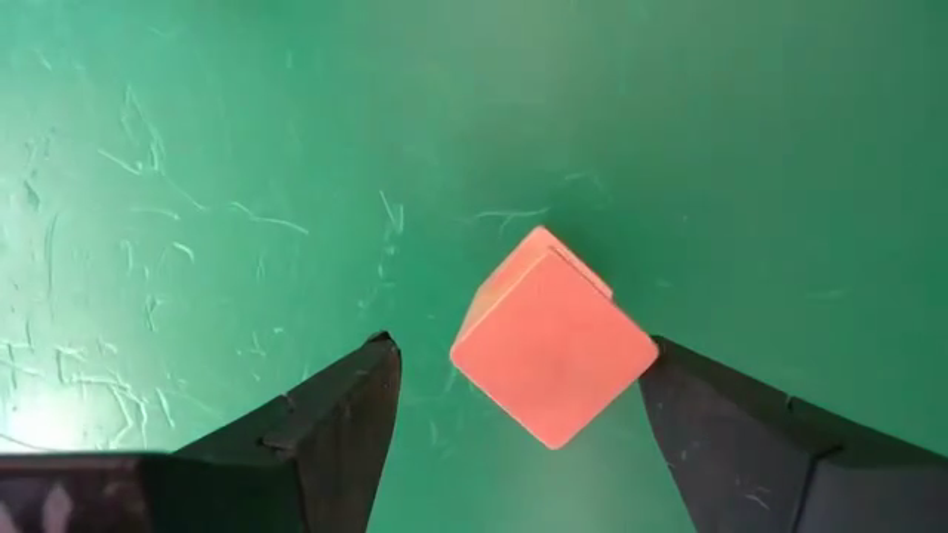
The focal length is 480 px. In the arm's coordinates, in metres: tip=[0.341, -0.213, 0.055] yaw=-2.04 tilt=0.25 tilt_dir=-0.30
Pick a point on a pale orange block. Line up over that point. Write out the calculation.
Pale orange block: pixel (551, 356)
Going straight down, the gripper lands at: (523, 355)
Offset right in the picture: about 0.005 m
Offset up in the picture: about 0.004 m
Picture right, in the arm's axes = (cos(yaw), sin(yaw)) = (cos(-2.04), sin(-2.04)) = (-0.452, -0.892)
Picture up, in the arm's axes = (-sin(yaw), cos(yaw)) = (0.892, -0.452)
Move = offset right * picture right + offset up * picture up = 0.005 * (-0.452, -0.892) + 0.004 * (0.892, -0.452) = (0.001, -0.006) m
Target = tip + move = (0.341, -0.213) + (0.001, -0.006) = (0.342, -0.219) m
Distance to move = sqrt(0.001^2 + (-0.006)^2) = 0.006 m
Lined up before the move (within 0.02 m)? 0.006 < 0.02, so yes
